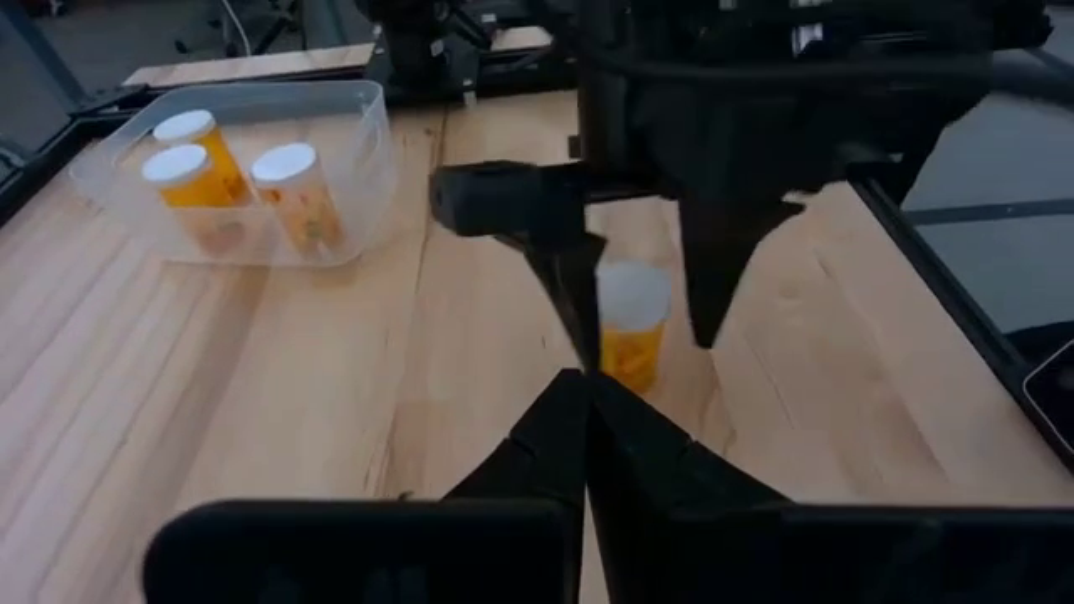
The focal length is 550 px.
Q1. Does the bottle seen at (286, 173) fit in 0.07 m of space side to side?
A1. yes

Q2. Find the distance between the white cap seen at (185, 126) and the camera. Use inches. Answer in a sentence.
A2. From the viewpoint of this photo, the white cap seen at (185, 126) is 17.2 in away.

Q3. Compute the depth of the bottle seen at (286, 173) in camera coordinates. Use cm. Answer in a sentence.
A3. In this image, the depth of the bottle seen at (286, 173) is roughly 37.3 cm.

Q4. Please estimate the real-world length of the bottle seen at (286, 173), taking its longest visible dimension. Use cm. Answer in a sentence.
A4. Along its longest axis, the bottle seen at (286, 173) measures 8.3 cm.

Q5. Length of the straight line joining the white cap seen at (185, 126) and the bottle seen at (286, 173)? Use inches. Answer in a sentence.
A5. The bottle seen at (286, 173) lies at a distance from the white cap seen at (185, 126) of about 5.6 in.

